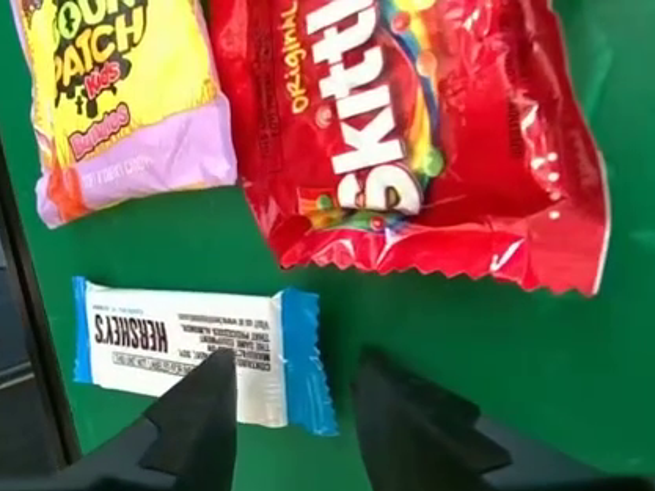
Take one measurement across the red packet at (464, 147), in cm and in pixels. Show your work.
Real size ≈ 6.4 cm
Endpoints: (239, 147), (596, 147)
Size in the image = 596 - 239 = 357 px
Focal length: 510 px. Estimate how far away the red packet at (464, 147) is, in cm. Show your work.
Distance = focal length · real size / size in the image = 510 · 6.4 / 357 = 9.1 cm
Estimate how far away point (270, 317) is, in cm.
11.4
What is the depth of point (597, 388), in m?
0.083
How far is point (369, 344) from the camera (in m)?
0.106
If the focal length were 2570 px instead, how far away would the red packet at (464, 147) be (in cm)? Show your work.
Distance = focal length · real size / size in the image = 2570 · 6.4 / 357 = 46.1 cm
